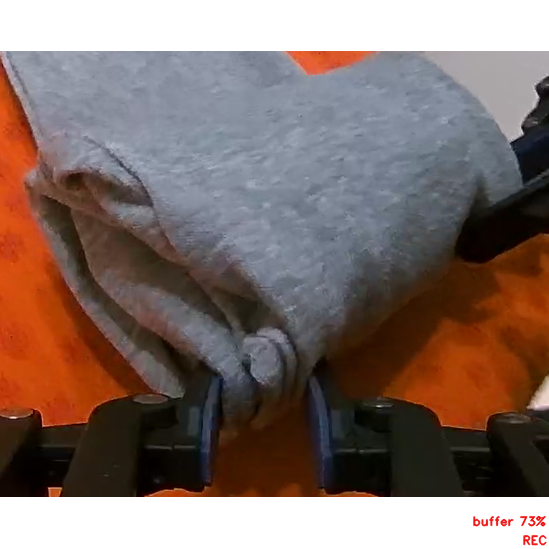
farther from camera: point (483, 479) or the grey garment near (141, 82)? The grey garment near (141, 82).
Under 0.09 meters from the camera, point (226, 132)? No.
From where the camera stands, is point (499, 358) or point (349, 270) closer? Point (349, 270).
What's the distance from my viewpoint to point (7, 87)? ~0.206 meters.
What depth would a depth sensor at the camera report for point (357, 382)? ~0.201 meters.
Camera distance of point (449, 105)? ~0.183 meters.
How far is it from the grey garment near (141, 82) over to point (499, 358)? ~0.175 meters.
